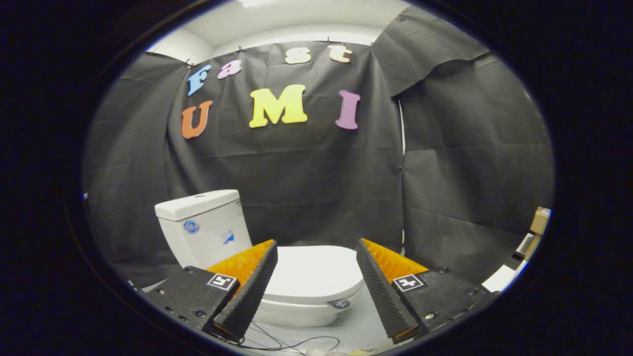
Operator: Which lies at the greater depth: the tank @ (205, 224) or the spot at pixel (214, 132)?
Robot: the spot at pixel (214, 132)
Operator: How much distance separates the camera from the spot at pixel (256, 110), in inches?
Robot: 35.4 in
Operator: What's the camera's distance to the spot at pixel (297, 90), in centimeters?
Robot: 90.2 cm
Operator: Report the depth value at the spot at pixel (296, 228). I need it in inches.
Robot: 43.5 in
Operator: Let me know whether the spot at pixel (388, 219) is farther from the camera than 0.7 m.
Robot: yep
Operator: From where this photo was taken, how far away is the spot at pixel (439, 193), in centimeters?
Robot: 64.0 cm
